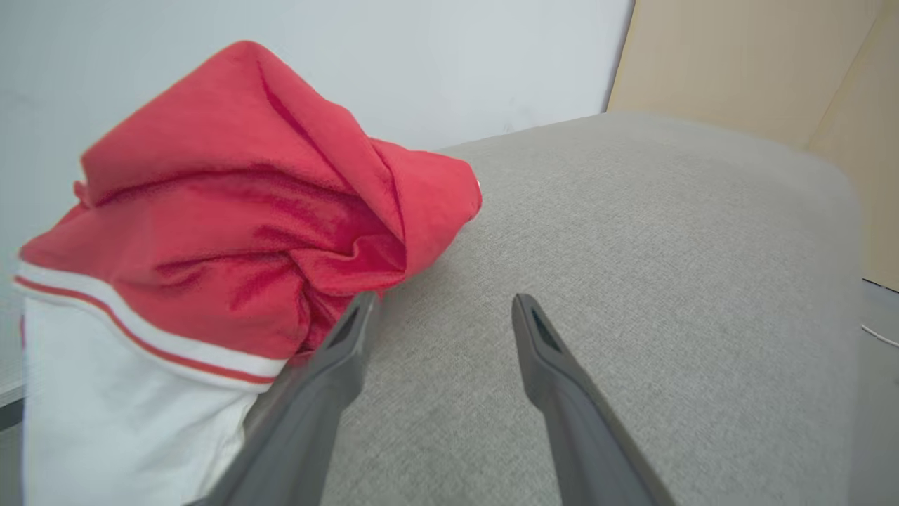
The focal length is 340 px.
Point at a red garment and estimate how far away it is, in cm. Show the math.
Pixel: (257, 213)
Opposite edges: (175, 362), (324, 100)
Size in pixels = sqrt((324 - 175)**2 + (362 - 100)**2) = 301 px
True size ~ 12.3 cm
Distance from the camera = focal length * true size / size in pixels = 340 * 12.3 / 301 = 13.9 cm
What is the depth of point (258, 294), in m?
0.141
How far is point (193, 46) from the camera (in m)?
0.434
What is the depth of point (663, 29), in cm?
87.2
